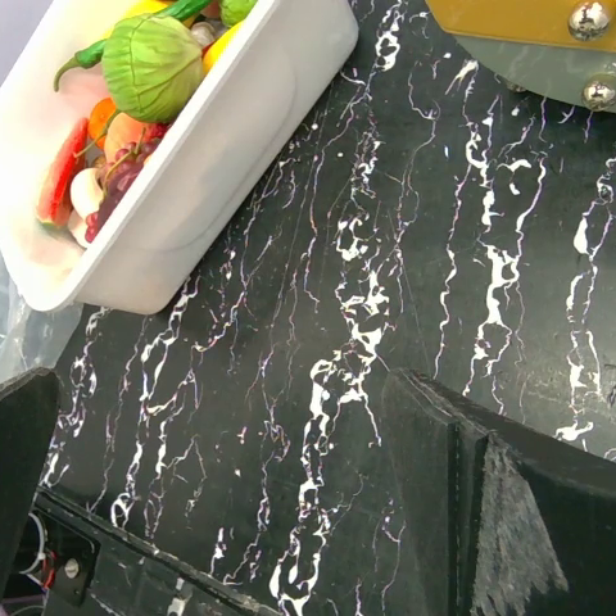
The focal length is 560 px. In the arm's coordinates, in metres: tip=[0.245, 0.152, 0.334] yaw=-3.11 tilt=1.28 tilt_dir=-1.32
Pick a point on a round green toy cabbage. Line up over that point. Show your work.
Round green toy cabbage: at (152, 60)
Spot straight below the gripper: (491, 454)
Gap right in the image ≈ -0.201 m
Gap up in the image ≈ 0.345 m
Image right, in the arm's axes = (cos(yaw), sin(yaw)) = (cos(-3.11), sin(-3.11)) = (-1.000, -0.032)
Image up, in the arm's axes = (-sin(yaw), cos(yaw)) = (0.032, -1.000)
Move = gap right × image right + gap up × image up = -0.201 × (-1.000, -0.032) + 0.345 × (0.032, -1.000) = (0.212, -0.339) m
Target = tip + move = (0.245, 0.152) + (0.212, -0.339) = (0.457, -0.187) m
Length of the move = √(0.212² + (-0.339)²) = 0.400 m
Lined up already (within 0.02 m)? 0.400 ≥ 0.02, so no
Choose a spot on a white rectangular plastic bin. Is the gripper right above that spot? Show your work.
White rectangular plastic bin: at (291, 45)
Spot straight below the gripper: (491, 454)
Gap right in the image ≈ -0.089 m
Gap up in the image ≈ 0.343 m
Image right, in the arm's axes = (cos(yaw), sin(yaw)) = (cos(-3.11), sin(-3.11)) = (-1.000, -0.032)
Image up, in the arm's axes = (-sin(yaw), cos(yaw)) = (0.032, -1.000)
Move = gap right × image right + gap up × image up = -0.089 × (-1.000, -0.032) + 0.343 × (0.032, -1.000) = (0.100, -0.340) m
Target = tip + move = (0.245, 0.152) + (0.100, -0.340) = (0.345, -0.188) m
Length of the move = √(0.100² + (-0.340)²) = 0.354 m
Lined up (within 0.02 m)? 0.354 ≥ 0.02, so no
